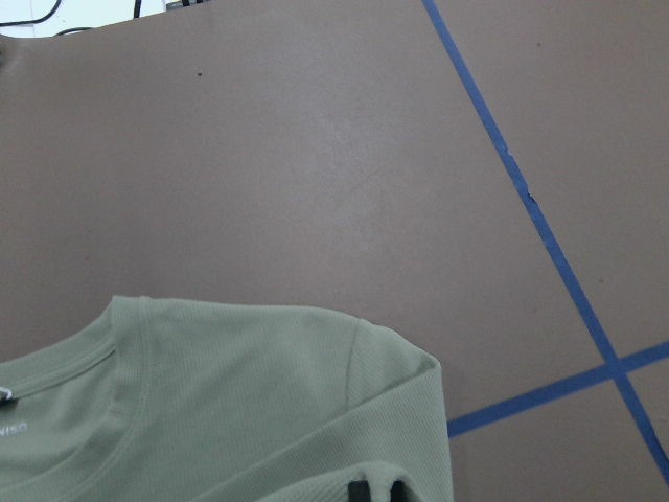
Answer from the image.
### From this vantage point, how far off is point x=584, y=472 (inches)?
11.8 in.

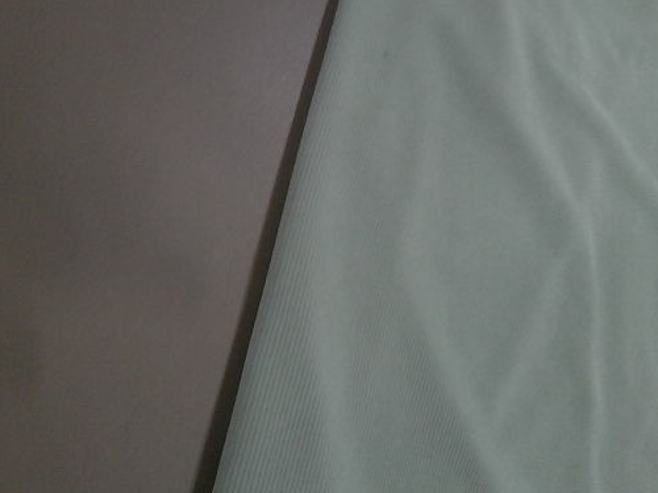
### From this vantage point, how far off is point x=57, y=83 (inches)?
8.7 in.

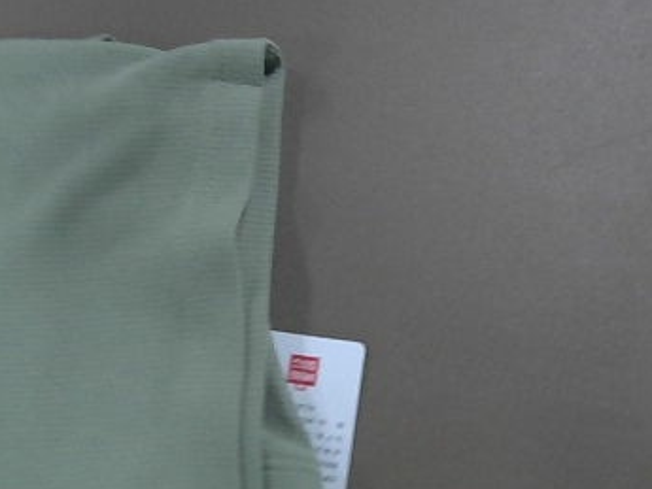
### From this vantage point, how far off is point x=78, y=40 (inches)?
14.1 in.

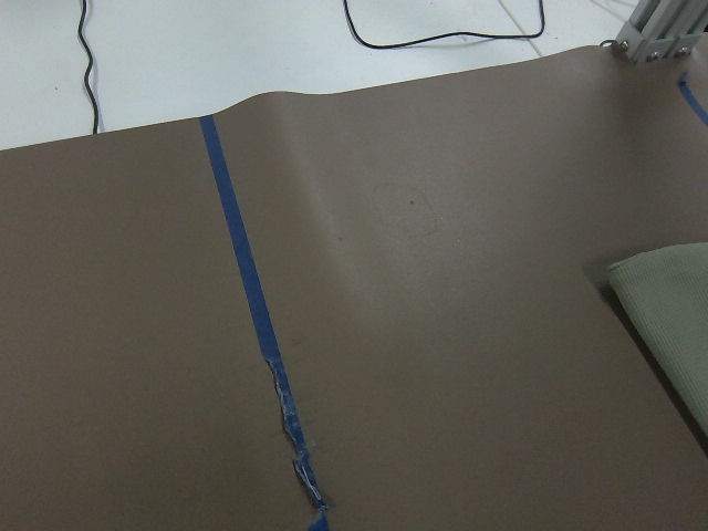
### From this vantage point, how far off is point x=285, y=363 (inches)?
11.6 in.

